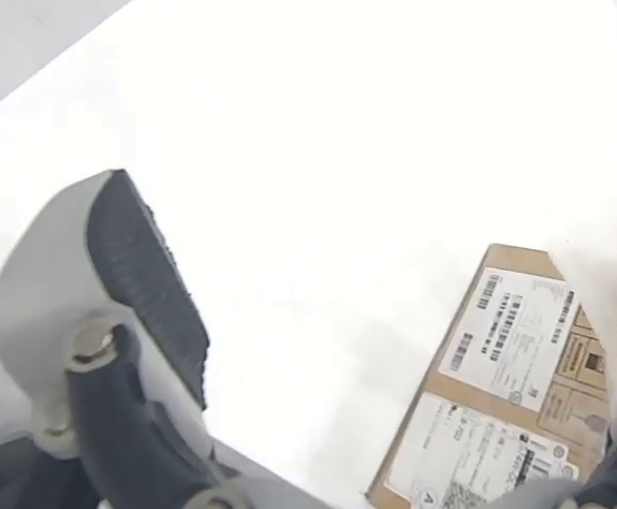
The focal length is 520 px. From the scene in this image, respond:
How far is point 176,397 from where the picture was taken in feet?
0.308

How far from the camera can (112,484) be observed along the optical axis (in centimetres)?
7.6

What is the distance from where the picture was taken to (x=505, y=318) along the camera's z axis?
0.412 m

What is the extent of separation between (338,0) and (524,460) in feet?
1.098

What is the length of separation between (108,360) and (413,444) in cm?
36.9

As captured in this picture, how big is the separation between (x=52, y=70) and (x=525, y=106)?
38.9 centimetres

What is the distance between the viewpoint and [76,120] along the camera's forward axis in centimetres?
26.3

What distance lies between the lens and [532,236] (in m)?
0.497

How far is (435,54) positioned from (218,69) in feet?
0.597

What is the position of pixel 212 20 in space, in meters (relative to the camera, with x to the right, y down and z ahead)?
(-0.055, -0.131, 0.287)

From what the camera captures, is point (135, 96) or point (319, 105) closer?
point (135, 96)

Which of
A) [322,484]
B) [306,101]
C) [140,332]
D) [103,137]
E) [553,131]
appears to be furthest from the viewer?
[553,131]

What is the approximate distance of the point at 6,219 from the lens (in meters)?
0.256

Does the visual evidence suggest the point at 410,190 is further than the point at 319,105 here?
Yes

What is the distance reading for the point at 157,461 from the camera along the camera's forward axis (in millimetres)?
77

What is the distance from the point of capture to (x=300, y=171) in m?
0.337

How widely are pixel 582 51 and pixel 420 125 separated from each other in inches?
10.53

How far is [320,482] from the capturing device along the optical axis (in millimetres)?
392

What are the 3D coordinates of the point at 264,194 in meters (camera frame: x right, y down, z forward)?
(-0.027, -0.037, 0.326)

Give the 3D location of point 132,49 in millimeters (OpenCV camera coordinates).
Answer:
(-90, -104, 268)

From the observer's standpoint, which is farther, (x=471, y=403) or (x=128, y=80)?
(x=471, y=403)

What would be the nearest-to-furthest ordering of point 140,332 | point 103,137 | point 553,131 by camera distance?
point 140,332 < point 103,137 < point 553,131

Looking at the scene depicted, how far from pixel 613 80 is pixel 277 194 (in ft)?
1.530
